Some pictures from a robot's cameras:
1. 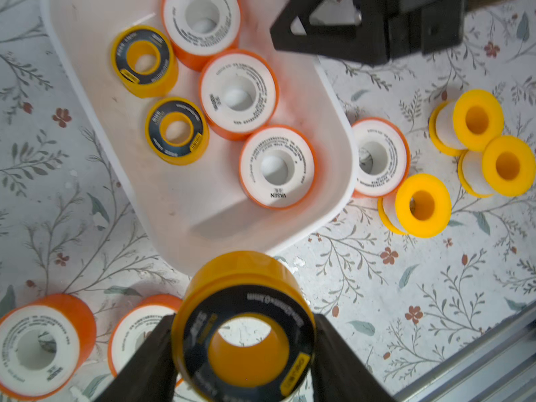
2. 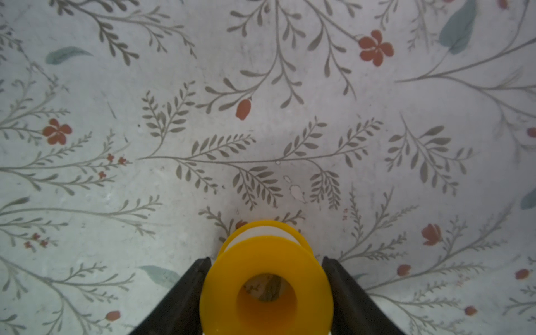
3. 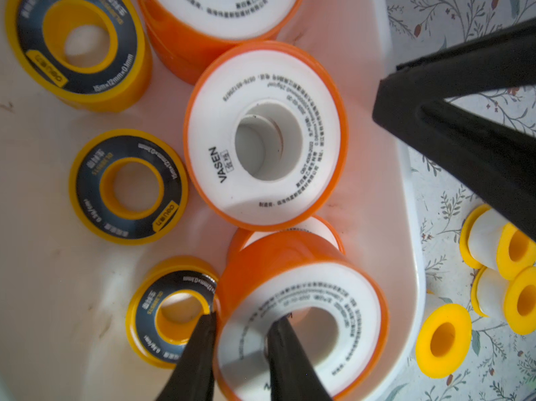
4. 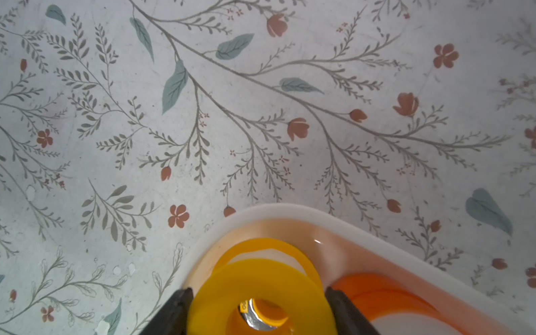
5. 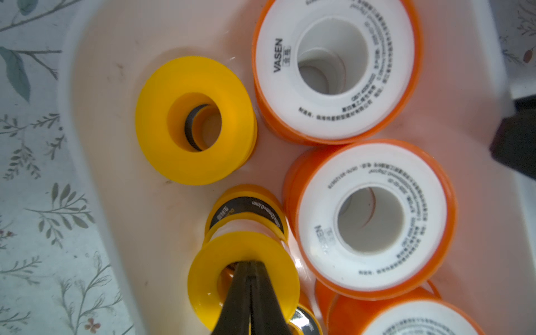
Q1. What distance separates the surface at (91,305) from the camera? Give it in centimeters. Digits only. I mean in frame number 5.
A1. 14.5

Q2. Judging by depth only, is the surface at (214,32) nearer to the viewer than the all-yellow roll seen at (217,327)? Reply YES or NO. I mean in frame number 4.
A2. NO.

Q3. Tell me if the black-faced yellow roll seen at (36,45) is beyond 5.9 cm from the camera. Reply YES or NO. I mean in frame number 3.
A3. YES.

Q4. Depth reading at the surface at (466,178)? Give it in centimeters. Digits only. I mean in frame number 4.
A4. 15.4

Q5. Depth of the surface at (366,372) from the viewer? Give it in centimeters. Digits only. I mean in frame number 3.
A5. 9.4

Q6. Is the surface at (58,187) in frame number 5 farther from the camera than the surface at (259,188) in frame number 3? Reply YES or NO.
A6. YES.

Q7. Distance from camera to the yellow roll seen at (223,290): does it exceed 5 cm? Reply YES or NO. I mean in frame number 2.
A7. YES.

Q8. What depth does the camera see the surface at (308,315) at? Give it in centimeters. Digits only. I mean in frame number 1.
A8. 7.9

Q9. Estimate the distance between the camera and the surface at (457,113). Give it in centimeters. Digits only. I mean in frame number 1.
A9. 24.0

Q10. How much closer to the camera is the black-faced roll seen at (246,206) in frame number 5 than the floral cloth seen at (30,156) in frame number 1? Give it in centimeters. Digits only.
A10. 7.5

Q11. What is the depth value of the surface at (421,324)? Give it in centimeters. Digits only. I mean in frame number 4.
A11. 10.0

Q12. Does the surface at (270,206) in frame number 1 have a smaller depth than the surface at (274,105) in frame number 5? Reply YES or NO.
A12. NO.

